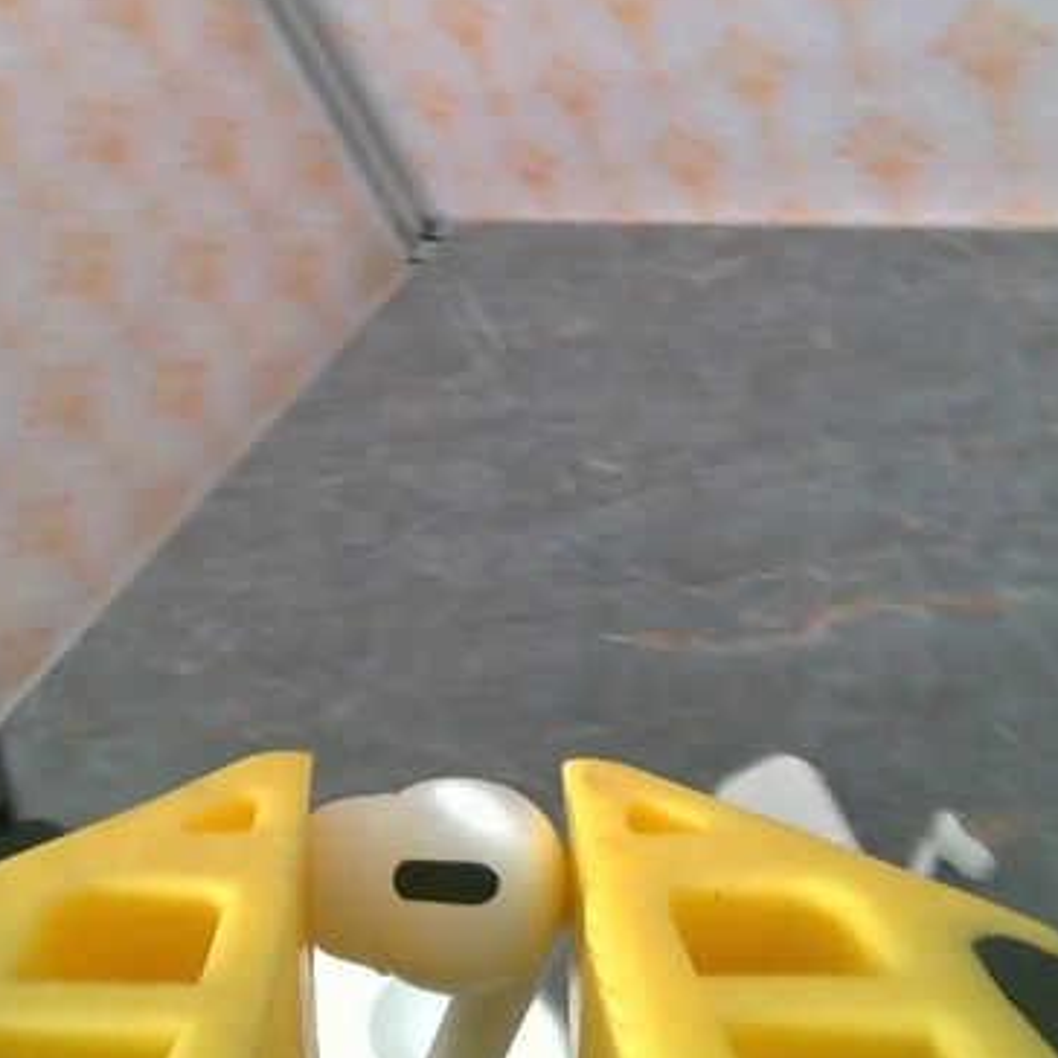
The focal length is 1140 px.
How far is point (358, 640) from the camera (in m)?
0.62
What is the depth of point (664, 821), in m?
0.08
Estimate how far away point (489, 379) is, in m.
0.75
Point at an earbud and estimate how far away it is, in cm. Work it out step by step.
Position in the image: (431, 876)
Edges: (435, 780), (435, 989)
Size in the image = 989 − 780 = 209 px
Real size ≈ 1.5 cm
Depth = focal length × real size / size in the image = 1140 × 1.5 / 209 = 8.2 cm
